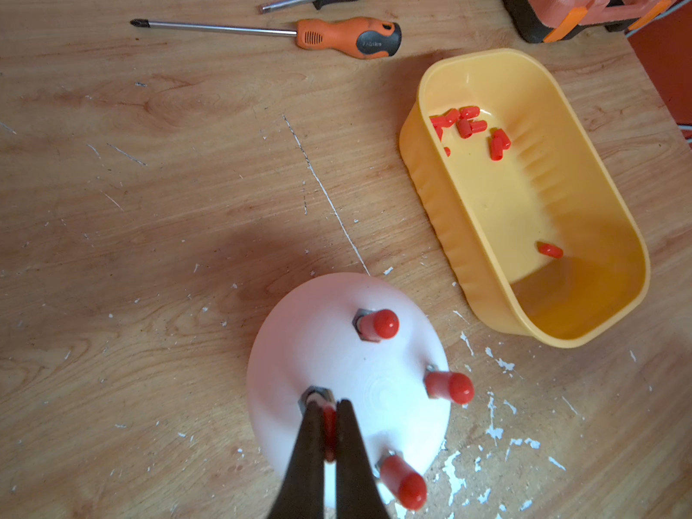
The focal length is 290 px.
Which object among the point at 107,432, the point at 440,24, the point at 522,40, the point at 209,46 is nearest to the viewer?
the point at 107,432

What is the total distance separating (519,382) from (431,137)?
0.227 m

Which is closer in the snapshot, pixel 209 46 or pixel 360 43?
pixel 209 46

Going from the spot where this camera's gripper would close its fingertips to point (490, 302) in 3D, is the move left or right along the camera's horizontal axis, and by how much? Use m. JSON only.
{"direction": "right", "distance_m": 0.125}

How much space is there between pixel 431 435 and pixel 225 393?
0.490 feet

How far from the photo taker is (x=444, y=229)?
0.274m

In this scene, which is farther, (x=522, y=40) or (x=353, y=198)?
(x=522, y=40)

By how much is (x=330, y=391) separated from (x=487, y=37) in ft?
1.496

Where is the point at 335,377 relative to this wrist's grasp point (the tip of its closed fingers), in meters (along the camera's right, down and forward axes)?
(0.001, -0.001, 0.030)

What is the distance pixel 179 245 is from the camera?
223mm

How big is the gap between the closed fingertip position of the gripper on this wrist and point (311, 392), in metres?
0.028

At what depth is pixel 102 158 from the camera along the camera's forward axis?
219 mm

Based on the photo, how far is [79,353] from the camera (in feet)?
0.625

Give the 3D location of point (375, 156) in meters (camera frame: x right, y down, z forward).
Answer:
(0.029, -0.098, 0.294)

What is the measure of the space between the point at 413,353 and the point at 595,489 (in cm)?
29.2

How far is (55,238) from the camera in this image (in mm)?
199

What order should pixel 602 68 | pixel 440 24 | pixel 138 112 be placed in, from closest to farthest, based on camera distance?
pixel 138 112, pixel 440 24, pixel 602 68

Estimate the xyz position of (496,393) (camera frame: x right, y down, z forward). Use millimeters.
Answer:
(137, 115, 279)

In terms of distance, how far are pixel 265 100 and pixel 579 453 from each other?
0.431m

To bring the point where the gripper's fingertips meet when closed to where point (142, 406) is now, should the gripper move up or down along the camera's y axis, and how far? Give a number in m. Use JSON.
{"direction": "down", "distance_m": 0.048}

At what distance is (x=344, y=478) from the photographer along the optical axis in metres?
0.066

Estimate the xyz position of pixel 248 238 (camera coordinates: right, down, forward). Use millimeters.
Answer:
(-83, -17, 241)

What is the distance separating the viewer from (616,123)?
0.424 meters

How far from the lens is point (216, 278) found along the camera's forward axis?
227 mm

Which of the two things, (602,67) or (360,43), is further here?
(602,67)

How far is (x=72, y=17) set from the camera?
23.4 cm

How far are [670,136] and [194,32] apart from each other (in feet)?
2.137
